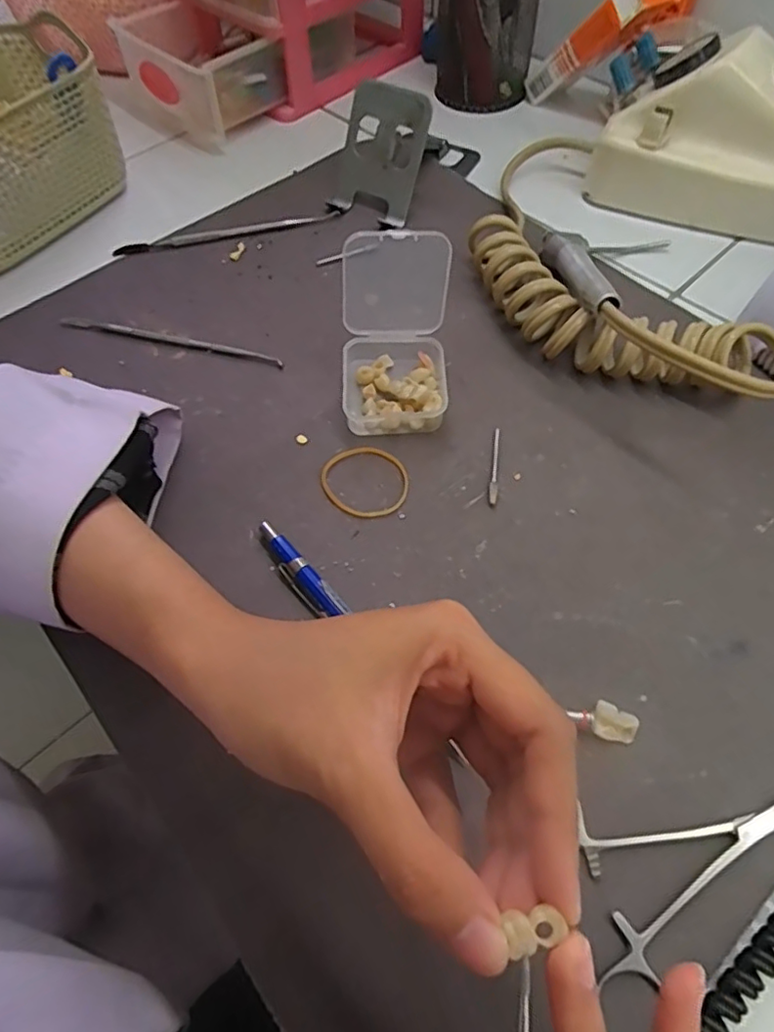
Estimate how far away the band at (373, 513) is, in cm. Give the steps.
Edge pixels: (319, 483), (409, 483)
Real size ~ 4.6 cm
Apparent size = 409 - 319 = 90 px
Focal length ~ 580 px
Depth = focal length * real size / apparent size = 580 * 4.6 / 90 = 29.6 cm
